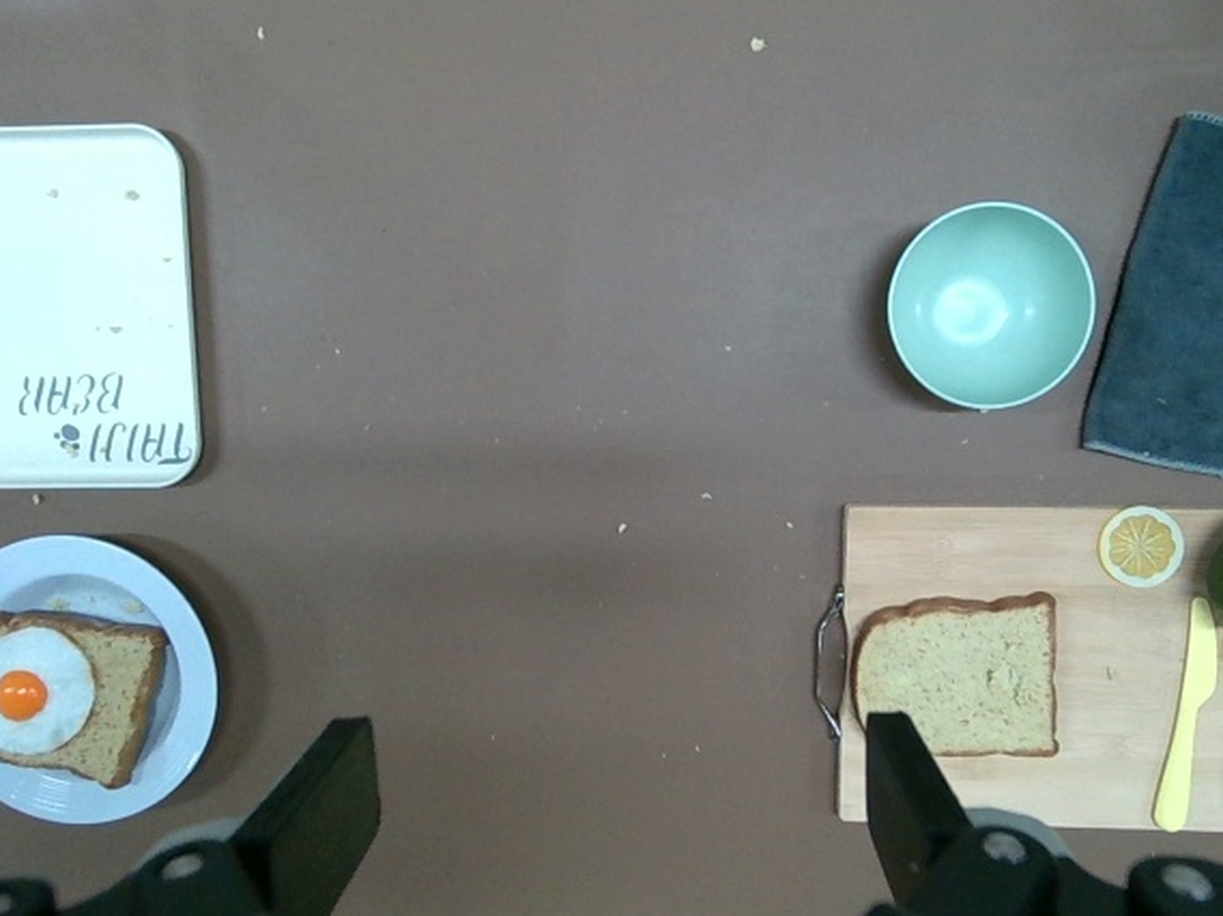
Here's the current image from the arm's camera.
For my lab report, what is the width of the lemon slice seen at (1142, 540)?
5.9 centimetres
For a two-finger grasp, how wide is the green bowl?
13.1 centimetres
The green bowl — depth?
57.7 centimetres
